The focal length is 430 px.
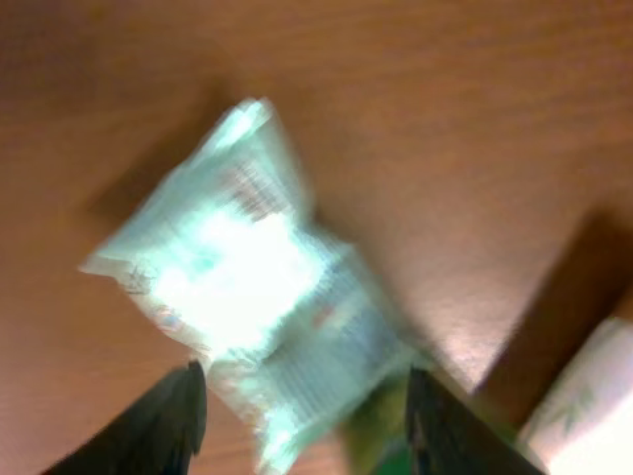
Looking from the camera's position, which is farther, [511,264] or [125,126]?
[511,264]

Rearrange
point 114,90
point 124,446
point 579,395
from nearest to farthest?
1. point 124,446
2. point 114,90
3. point 579,395

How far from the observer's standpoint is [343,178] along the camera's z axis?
0.629ft

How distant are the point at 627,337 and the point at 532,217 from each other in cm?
6.4

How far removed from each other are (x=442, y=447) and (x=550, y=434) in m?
0.170

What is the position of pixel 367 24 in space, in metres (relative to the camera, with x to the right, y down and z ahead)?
(0.021, -0.090, 0.181)

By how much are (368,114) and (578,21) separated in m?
0.100

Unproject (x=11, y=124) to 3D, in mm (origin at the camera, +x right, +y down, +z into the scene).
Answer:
(-129, -48, 172)

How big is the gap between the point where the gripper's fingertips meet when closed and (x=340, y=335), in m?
0.098

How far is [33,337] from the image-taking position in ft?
0.621

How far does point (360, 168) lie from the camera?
19.2 centimetres

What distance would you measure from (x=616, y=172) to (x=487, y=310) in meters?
0.087

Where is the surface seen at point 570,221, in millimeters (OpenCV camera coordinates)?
(119, -8, 207)

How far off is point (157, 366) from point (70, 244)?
68mm

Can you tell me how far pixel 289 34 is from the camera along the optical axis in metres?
0.178

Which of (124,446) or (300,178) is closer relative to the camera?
(124,446)

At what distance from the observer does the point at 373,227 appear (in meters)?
0.197

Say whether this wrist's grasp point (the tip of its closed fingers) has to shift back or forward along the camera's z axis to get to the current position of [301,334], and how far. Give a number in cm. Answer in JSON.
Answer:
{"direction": "forward", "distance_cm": 9.1}

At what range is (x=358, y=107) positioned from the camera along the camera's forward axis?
18.7cm

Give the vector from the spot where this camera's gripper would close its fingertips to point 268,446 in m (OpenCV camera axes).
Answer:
(-0.018, 0.066, 0.110)

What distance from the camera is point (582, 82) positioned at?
7.70 inches

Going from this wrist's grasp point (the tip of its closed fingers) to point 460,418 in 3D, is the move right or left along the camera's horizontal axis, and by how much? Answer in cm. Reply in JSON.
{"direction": "right", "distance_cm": 2.9}

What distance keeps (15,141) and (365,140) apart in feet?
0.493

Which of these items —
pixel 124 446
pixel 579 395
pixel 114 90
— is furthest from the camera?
pixel 579 395

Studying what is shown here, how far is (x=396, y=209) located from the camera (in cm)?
19.7

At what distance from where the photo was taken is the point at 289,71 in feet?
0.593
